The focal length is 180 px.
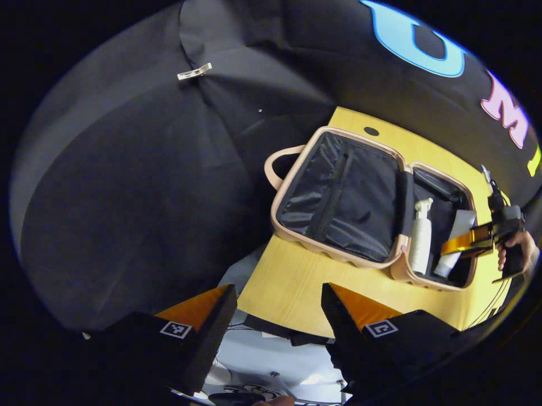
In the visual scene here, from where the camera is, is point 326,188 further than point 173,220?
No

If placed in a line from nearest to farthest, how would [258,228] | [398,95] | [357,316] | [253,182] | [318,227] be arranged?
[357,316] → [318,227] → [398,95] → [253,182] → [258,228]

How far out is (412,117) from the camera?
1.359 ft

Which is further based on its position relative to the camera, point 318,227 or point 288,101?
point 288,101

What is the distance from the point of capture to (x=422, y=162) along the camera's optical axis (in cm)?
43.0

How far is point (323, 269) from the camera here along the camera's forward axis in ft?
0.952

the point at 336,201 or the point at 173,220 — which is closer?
the point at 336,201

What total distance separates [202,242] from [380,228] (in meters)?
0.609

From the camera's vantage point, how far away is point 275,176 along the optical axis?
0.342 meters

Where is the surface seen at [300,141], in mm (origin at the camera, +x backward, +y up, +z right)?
(-747, 305, 122)

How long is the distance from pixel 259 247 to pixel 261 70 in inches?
37.82

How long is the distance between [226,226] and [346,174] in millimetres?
533

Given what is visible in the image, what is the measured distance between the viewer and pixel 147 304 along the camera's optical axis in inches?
18.07

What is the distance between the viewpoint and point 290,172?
327mm

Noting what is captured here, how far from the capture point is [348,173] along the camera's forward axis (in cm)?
34.4

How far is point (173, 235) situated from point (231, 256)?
0.400m

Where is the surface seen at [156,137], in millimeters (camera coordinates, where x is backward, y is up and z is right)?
(-364, 185, -288)

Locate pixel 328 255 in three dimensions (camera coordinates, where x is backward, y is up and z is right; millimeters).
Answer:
(-280, -98, 94)

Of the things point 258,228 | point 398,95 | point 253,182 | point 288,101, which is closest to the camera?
point 398,95

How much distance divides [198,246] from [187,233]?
9.8 centimetres

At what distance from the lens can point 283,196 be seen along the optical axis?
30.3cm

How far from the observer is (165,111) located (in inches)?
13.43

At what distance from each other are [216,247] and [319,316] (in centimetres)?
57.7
